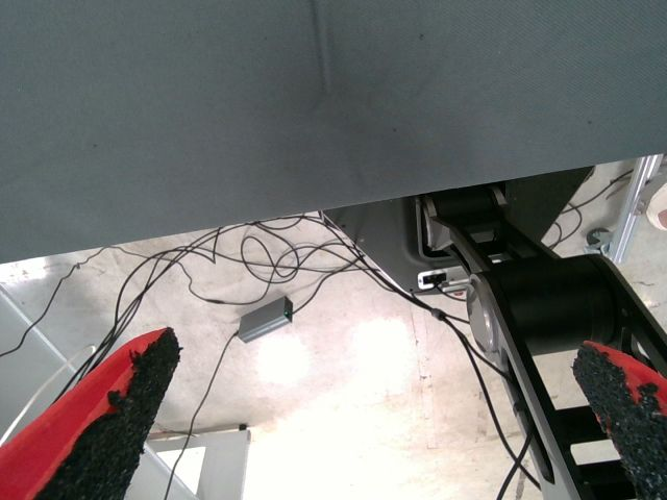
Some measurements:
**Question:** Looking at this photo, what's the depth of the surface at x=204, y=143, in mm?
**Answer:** Depth: 208 mm.

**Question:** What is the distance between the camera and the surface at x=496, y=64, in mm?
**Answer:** Estimated at 192 mm.

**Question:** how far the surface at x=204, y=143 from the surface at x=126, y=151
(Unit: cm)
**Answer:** Just about 4.1 cm.

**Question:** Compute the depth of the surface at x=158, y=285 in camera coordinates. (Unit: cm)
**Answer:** The camera is 128.1 cm from the surface at x=158, y=285.

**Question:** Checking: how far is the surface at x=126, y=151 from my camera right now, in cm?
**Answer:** It's roughly 20.7 cm from the lens.

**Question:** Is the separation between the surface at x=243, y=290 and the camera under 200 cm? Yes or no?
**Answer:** Yes

